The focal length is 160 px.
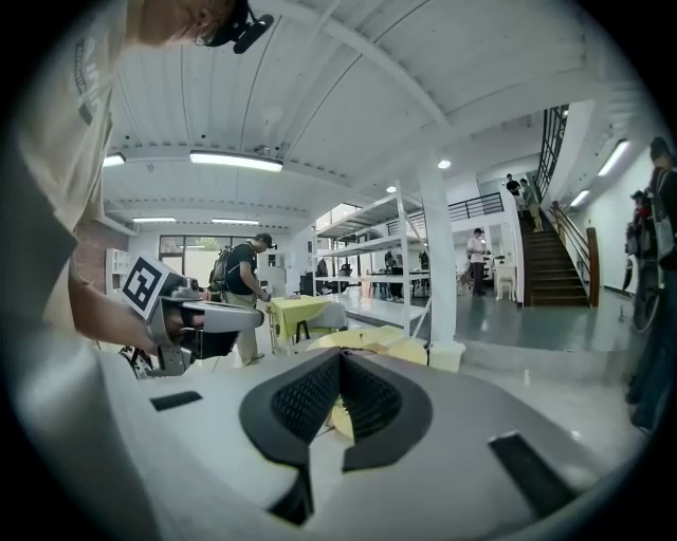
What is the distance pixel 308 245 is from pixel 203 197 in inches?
144.42

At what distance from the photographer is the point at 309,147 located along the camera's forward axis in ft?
6.516

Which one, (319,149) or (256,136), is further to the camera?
(319,149)

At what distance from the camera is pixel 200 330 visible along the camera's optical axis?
0.510 feet

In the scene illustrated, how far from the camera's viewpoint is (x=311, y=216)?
4.527m

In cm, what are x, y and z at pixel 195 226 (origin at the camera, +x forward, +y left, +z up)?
(401.2, 462.2, 121.4)

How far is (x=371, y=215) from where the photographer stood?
6.870 ft

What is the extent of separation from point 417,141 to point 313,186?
215.5 centimetres

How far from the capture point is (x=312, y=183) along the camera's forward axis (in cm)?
300.7

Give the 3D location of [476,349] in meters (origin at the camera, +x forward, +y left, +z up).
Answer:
(1.298, -1.496, -0.928)

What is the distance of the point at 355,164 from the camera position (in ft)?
8.092

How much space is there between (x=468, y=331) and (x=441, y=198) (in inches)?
65.39

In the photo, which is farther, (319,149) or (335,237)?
(335,237)

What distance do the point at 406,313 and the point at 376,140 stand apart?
7.468 ft

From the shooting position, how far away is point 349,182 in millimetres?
2859

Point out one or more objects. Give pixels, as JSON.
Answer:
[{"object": "table", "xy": [364, 341]}]

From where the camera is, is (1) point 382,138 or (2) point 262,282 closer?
(1) point 382,138

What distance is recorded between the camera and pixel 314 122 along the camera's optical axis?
153.0 cm
